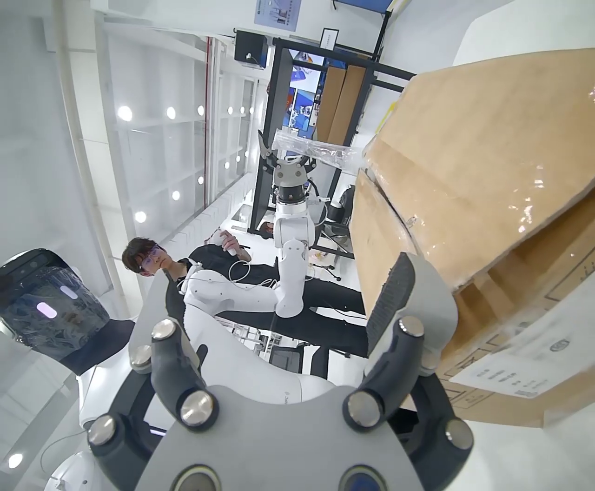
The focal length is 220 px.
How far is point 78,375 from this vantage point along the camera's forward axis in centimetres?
42.4

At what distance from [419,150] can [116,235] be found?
5.136 meters

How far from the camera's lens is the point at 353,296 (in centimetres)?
105.3

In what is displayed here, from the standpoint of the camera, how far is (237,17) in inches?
133.97

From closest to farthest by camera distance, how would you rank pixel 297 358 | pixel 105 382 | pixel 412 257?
pixel 412 257 < pixel 105 382 < pixel 297 358

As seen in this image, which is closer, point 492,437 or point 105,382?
point 492,437

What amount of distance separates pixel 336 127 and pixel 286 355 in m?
1.484

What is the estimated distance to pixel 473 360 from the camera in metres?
0.127

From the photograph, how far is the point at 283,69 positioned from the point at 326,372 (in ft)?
4.767

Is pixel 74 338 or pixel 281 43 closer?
pixel 74 338

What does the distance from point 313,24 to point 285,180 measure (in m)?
4.785

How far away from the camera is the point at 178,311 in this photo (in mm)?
95

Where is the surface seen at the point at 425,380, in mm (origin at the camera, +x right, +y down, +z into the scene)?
(47, 47, 77)

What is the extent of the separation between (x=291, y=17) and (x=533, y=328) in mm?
5118

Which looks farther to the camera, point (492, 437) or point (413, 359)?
point (492, 437)

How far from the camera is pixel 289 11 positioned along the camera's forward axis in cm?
343.3

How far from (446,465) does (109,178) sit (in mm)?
5011

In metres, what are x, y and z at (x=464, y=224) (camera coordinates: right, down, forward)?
(0.096, -0.011, 0.120)

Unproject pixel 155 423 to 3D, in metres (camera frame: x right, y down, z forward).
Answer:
(-0.230, 0.303, 0.371)

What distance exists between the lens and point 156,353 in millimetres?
69

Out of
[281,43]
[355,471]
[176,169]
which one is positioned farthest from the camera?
[176,169]

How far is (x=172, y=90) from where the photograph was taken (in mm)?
4537

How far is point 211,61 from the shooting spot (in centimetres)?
474.6
